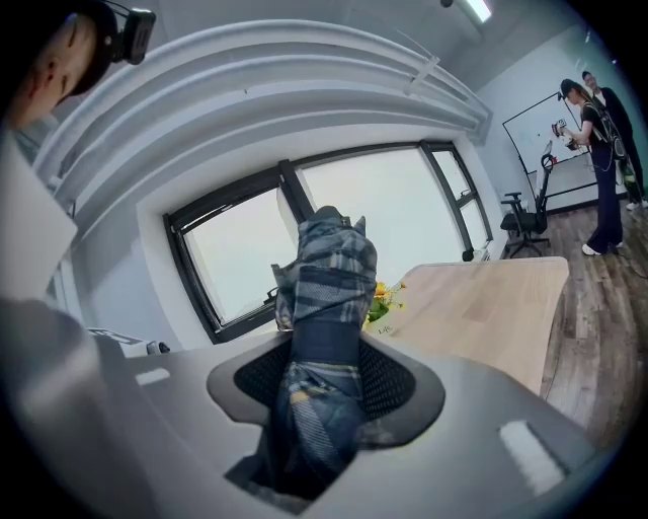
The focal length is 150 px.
closer: the point at (256, 318) or the point at (345, 298) ... The point at (345, 298).
the umbrella @ (326, 294) z-depth ... 84 millimetres.
the point at (361, 357) distance from viewpoint ... 83 millimetres.
distance camera to the point at (289, 237) ... 1047 millimetres.
which farther the point at (261, 206) or the point at (360, 267) ... The point at (261, 206).
range to the point at (258, 341) ... 74 millimetres.
